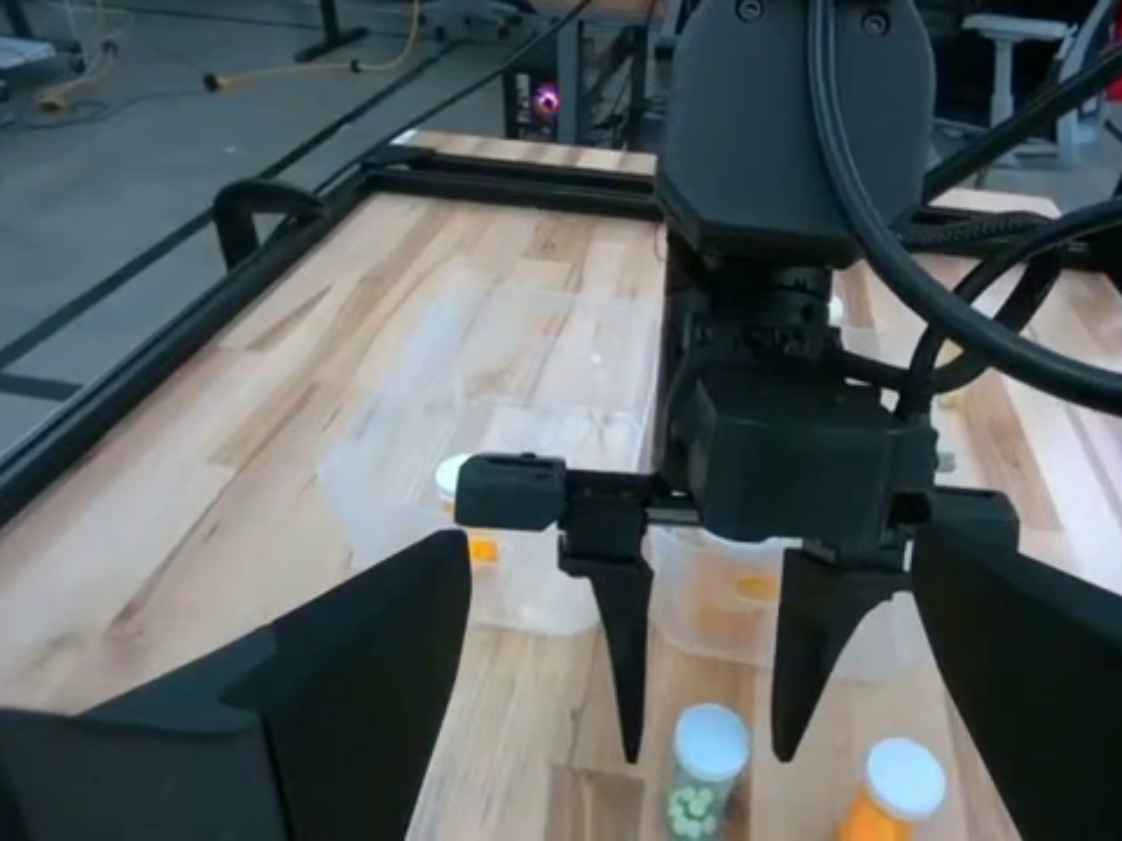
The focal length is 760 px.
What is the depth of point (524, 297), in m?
0.616
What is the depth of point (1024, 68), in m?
2.071
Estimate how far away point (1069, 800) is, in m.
0.074
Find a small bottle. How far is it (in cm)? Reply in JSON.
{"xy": [711, 737], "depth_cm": 26.5}
